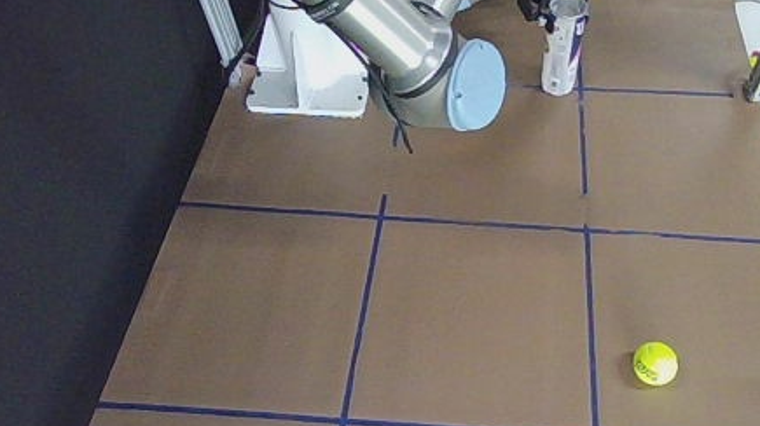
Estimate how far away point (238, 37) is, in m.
1.410
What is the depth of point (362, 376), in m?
1.069
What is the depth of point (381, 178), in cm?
131.5
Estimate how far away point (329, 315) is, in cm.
113.3
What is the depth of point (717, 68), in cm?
151.0
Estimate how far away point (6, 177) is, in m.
0.899
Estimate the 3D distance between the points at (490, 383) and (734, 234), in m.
0.561
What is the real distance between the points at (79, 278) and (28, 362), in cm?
16.6
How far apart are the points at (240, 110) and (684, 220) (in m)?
0.971
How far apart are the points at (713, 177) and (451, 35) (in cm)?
74.2
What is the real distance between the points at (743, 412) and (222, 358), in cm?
86.0
